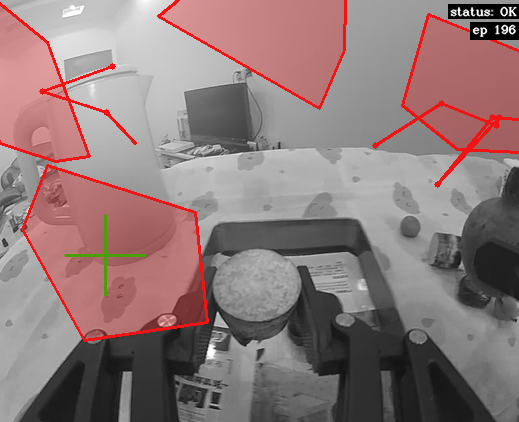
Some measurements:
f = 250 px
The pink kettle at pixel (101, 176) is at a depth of 0.227 meters.
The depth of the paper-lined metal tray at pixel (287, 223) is 0.255 meters.
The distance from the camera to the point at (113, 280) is 0.241 meters.
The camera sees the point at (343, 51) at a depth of 1.140 meters.
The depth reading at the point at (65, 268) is 0.254 meters.
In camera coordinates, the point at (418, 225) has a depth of 0.268 meters.
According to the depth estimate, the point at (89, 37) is 2.554 meters from the camera.
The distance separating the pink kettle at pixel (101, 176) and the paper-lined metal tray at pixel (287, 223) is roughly 0.208 meters.
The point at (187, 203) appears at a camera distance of 0.374 meters.
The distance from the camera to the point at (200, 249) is 0.288 meters.
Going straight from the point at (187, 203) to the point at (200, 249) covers 0.112 meters.
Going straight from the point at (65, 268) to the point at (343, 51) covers 1.521 meters.
